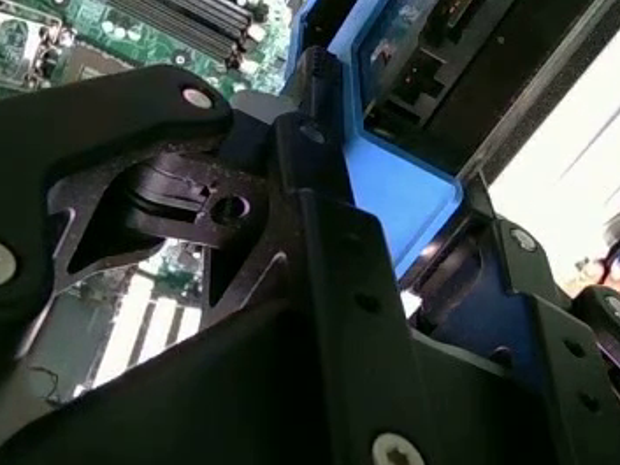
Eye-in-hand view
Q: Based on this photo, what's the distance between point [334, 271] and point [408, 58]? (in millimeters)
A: 65 mm
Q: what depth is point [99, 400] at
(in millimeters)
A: 67 mm
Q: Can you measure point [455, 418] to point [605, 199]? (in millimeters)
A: 439 mm
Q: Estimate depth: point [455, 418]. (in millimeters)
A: 84 mm
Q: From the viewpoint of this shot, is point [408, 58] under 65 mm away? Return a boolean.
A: False
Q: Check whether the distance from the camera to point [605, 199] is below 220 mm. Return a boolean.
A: False
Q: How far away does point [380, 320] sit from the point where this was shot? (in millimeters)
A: 83 mm
